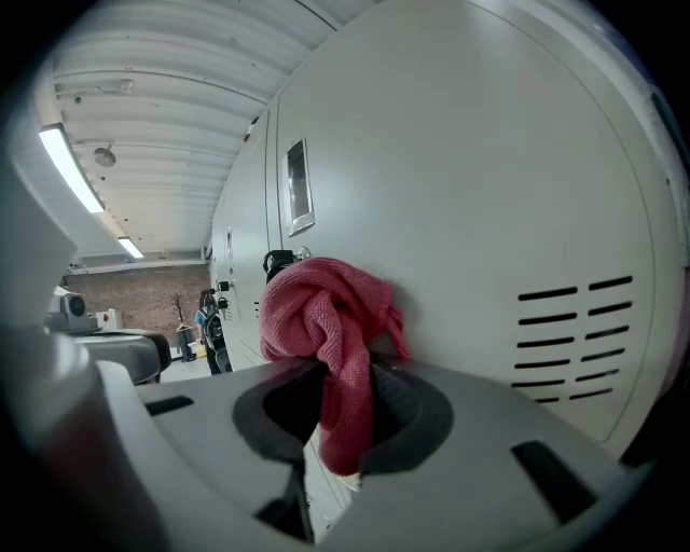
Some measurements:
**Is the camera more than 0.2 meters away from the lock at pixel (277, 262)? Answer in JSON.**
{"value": false}

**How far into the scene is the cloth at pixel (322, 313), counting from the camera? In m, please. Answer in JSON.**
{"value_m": 0.090}

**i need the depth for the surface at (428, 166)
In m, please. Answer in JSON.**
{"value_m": 0.072}

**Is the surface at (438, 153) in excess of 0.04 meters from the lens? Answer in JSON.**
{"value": true}

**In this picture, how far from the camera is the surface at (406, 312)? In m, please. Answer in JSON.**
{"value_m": 0.090}

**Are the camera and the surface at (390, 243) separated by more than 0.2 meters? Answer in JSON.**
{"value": false}

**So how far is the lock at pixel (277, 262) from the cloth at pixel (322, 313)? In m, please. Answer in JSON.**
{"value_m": 0.058}

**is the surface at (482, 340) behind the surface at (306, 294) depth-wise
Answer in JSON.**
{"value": false}

